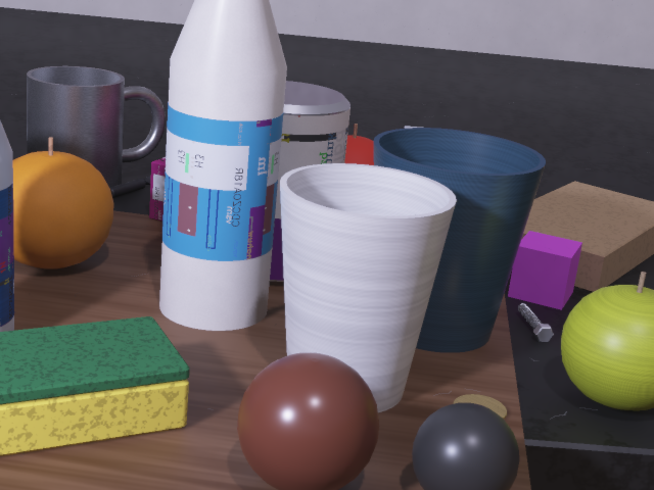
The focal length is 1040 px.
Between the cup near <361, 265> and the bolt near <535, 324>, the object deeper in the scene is the bolt.
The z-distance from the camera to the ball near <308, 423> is 390 mm.
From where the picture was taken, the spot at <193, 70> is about 512 mm away.
